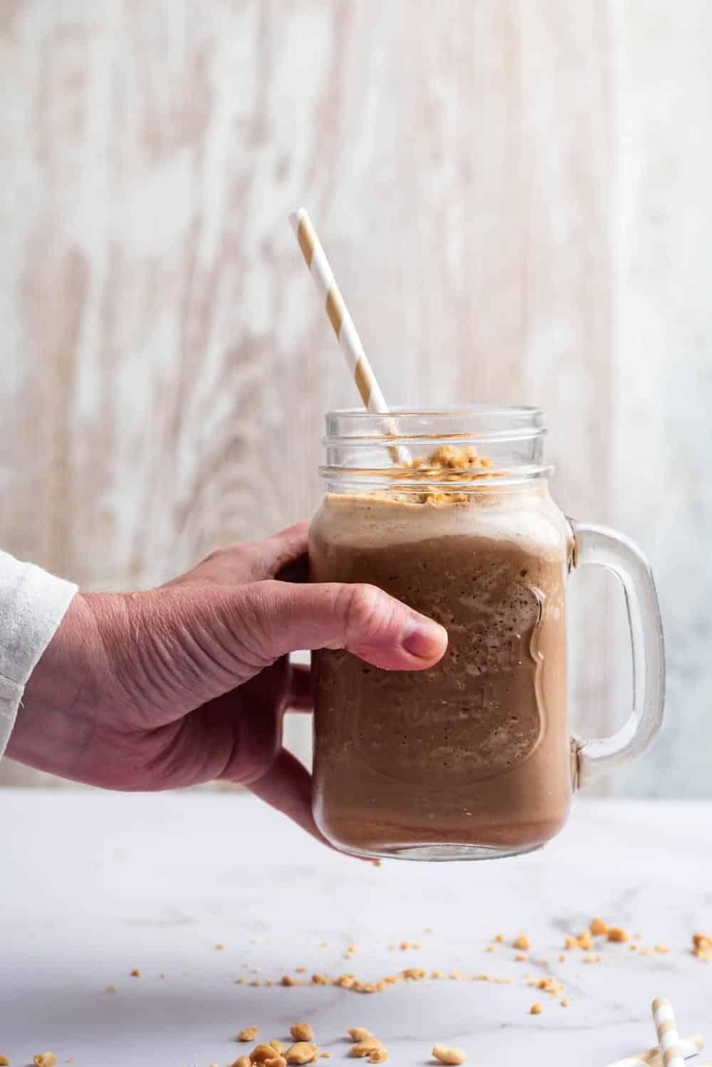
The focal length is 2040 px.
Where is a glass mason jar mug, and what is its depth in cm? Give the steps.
Pixel: (498, 631)
Endpoints: (453, 410), (470, 858)
Span in pixels = √((470 - 453)² + (858 - 410)²) = 448 px
True span ≈ 13.0 cm
Distance = focal length · true span / span in pixels = 2040 · 13.0 / 448 = 59.2 cm
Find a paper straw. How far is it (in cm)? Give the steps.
Pixel: (343, 324)
Endpoints: (296, 211), (402, 463)
Span in pixels = √((402 - 296)² + (463 - 211)²) = 273 px
True span ≈ 8.3 cm
Distance = focal length · true span / span in pixels = 2040 · 8.3 / 273 = 62.0 cm
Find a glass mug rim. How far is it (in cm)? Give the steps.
Pixel: (426, 434)
Endpoints: (326, 447), (543, 443)
Span in pixels = √((543 - 326)² + (447 - 443)²) = 217 px
True span ≈ 6.5 cm
Distance = focal length · true span / span in pixels = 2040 · 6.5 / 217 = 61.1 cm
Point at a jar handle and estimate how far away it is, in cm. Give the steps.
Pixel: (641, 650)
Endpoints: (622, 535), (629, 761)
Span in pixels = √((629 - 622)² + (761 - 535)²) = 226 px
True span ≈ 7.0 cm
Distance = focal length · true span / span in pixels = 2040 · 7.0 / 226 = 63.2 cm
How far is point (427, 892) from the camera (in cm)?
73.4
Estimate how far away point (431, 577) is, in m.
0.579
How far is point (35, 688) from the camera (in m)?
0.620
